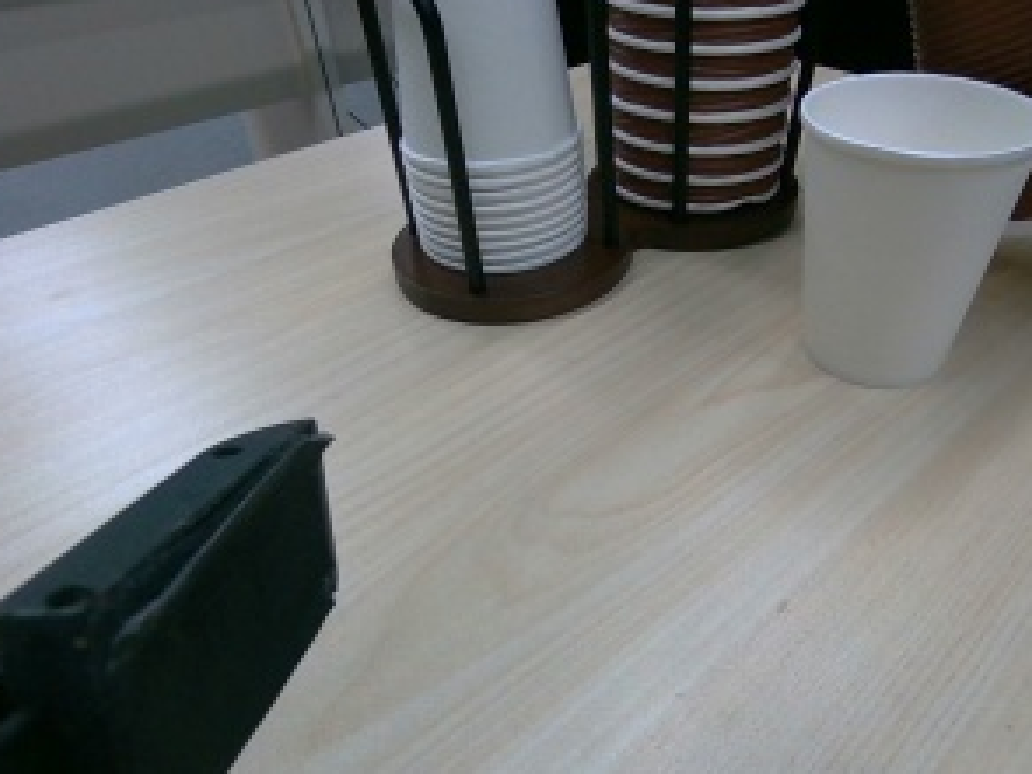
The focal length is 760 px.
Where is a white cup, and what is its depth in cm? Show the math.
Pixel: (883, 316)
Edges: (928, 75), (928, 376)
Apparent size = 376 - 75 = 301 px
True size ≈ 10.5 cm
Depth = focal length * true size / apparent size = 760 * 10.5 / 301 = 26.5 cm
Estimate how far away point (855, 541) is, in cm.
21.8
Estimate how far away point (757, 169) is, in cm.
34.6
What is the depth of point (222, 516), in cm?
6.9
